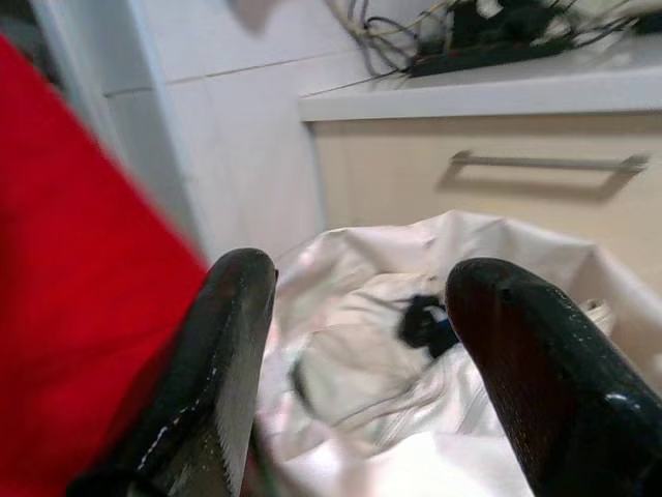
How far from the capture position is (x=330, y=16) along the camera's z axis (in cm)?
61.8

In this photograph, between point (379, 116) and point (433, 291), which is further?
point (379, 116)

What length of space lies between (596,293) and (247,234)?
40.7 centimetres

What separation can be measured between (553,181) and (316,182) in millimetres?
333

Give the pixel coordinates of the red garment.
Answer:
[72,312]

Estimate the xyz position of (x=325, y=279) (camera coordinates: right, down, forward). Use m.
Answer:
(-0.005, 0.036, 0.450)

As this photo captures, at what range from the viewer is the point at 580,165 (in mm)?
418

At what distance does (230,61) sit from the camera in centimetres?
50.4

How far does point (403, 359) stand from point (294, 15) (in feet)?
1.544

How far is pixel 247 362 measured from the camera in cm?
7.7

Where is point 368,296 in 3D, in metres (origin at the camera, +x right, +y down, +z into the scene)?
(0.043, 0.057, 0.461)

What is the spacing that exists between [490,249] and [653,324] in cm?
18.2

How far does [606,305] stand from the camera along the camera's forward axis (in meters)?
0.361

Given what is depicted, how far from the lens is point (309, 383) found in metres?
0.360

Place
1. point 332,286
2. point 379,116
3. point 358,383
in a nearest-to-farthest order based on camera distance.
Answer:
point 358,383 < point 332,286 < point 379,116

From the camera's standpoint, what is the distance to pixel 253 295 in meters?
0.083

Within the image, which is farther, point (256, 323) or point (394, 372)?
point (394, 372)

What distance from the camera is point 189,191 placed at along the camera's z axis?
49.7 cm
